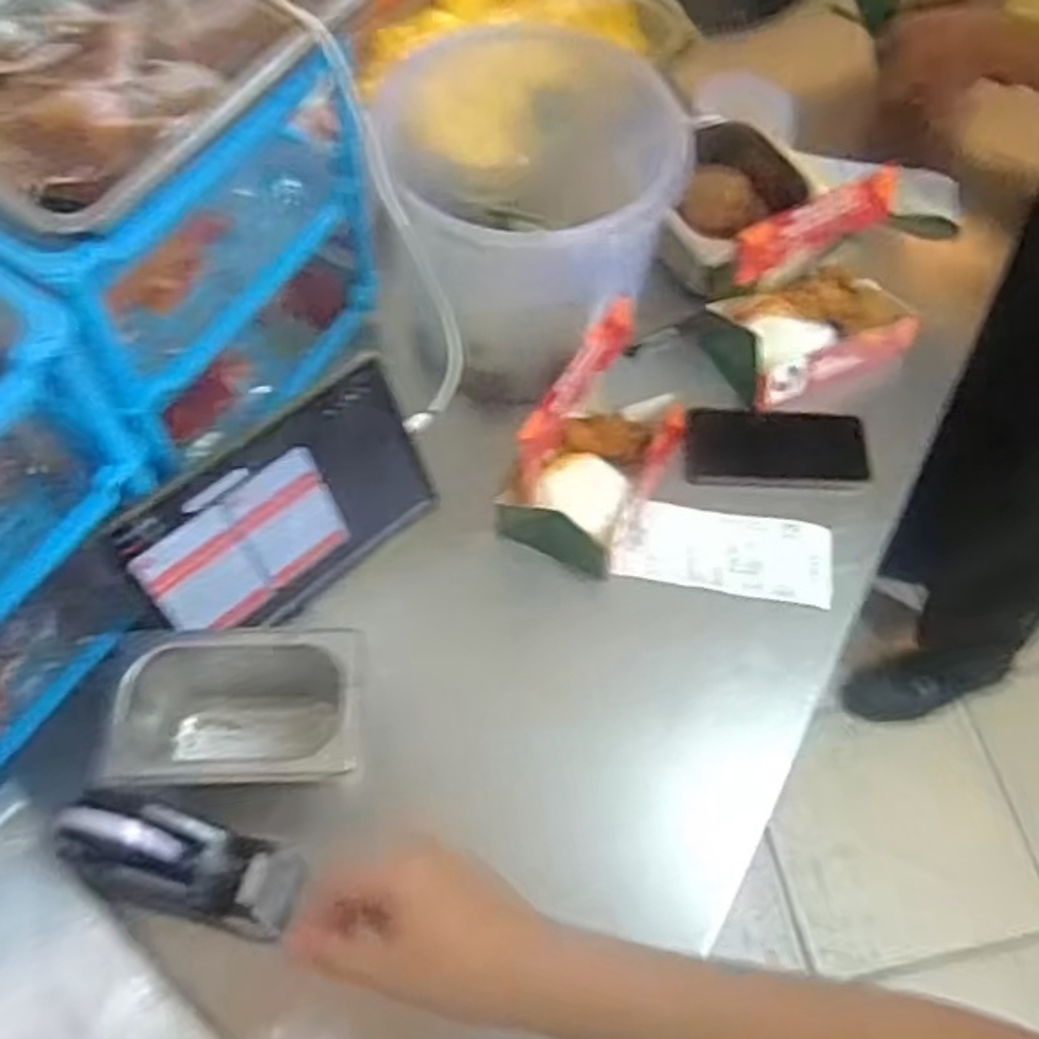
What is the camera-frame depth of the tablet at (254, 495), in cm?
79.4
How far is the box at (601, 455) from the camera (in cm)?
84.3
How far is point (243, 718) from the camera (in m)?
0.688
